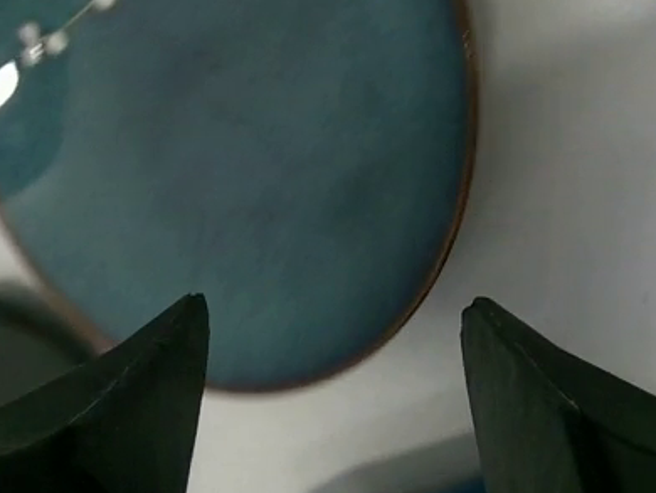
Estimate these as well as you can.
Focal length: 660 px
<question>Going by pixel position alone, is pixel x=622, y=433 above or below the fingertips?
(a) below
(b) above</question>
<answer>a</answer>
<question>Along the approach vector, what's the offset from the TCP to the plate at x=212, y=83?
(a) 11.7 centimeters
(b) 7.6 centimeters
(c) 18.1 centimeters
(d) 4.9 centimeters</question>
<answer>a</answer>
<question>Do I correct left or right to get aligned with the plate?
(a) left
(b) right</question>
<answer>a</answer>
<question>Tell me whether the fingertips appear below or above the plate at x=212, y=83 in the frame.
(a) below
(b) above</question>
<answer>a</answer>
